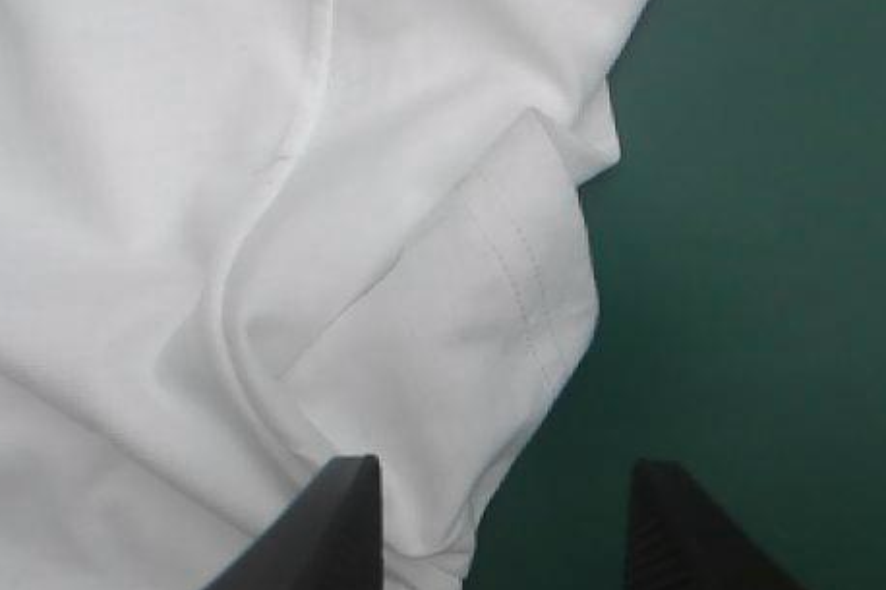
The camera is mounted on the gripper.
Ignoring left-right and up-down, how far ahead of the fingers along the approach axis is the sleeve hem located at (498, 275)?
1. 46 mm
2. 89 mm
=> 2
